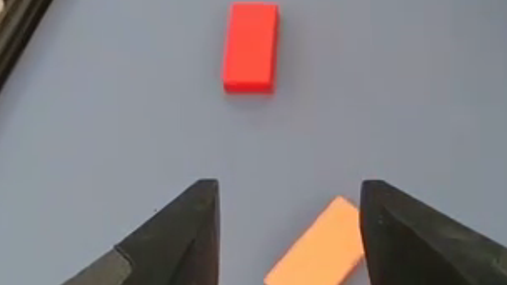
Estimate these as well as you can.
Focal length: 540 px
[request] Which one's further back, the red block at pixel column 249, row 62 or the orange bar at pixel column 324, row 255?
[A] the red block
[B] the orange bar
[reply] [A]
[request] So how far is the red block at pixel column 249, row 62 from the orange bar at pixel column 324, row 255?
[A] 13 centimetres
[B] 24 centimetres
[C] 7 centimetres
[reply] [A]
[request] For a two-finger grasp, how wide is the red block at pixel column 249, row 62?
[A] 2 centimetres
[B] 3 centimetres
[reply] [B]
